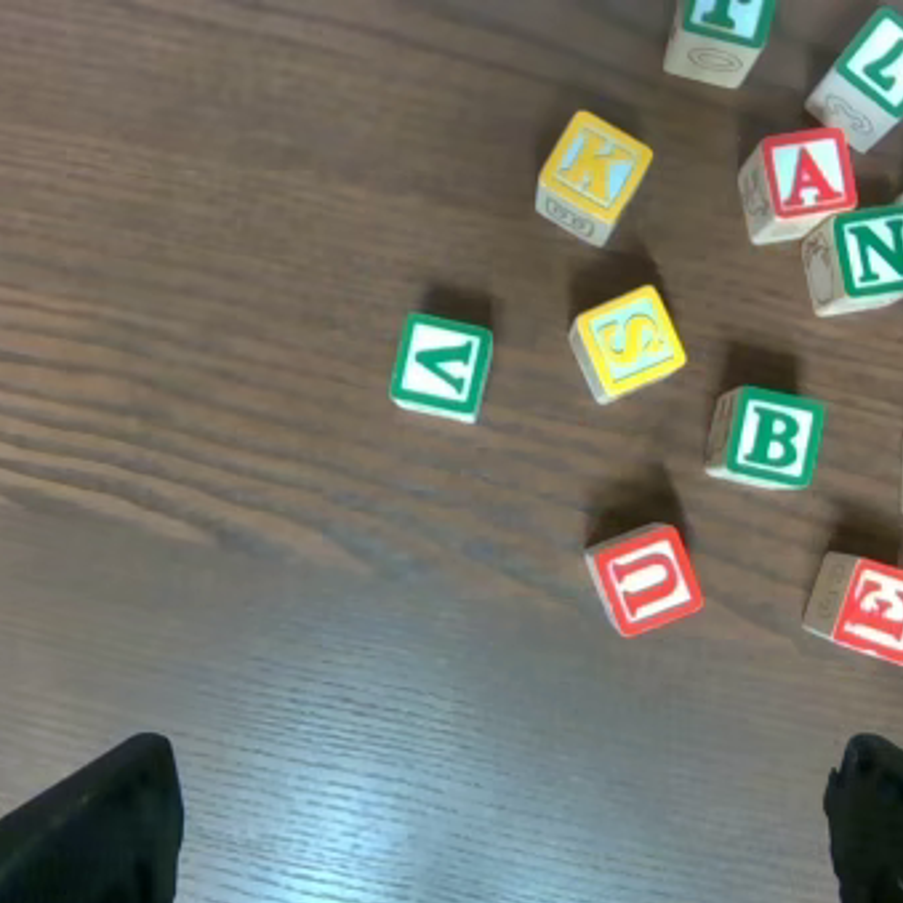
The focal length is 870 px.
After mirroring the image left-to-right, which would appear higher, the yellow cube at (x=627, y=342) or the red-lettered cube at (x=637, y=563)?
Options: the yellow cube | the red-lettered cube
the yellow cube
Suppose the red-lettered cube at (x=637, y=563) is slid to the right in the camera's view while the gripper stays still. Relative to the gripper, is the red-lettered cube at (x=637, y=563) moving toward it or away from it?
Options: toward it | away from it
away from it
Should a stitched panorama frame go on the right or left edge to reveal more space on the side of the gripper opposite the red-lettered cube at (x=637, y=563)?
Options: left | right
left
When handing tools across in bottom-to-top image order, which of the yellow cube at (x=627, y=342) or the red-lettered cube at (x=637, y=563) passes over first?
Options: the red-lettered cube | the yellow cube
the red-lettered cube
